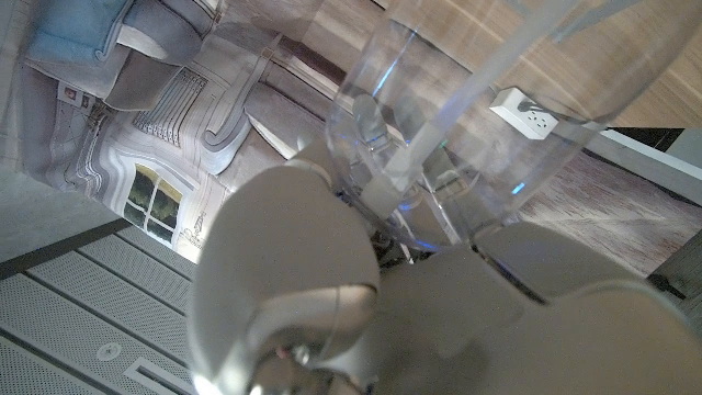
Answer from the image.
### Need depth of point (181, 81) from the camera. [inches] Reply in plain English.
24.5 inches.

### Checking: how far is point (318, 45) from my camera right now? [inches] Reply in plain English.
The depth is 22.7 inches.

### What is the distance between the camera and point (60, 280)? [inches] Reply in plain English.
44.7 inches or so.

### Depth of point (210, 52) from the viewer? [inches] Reply in plain English.
Depth: 24.5 inches.

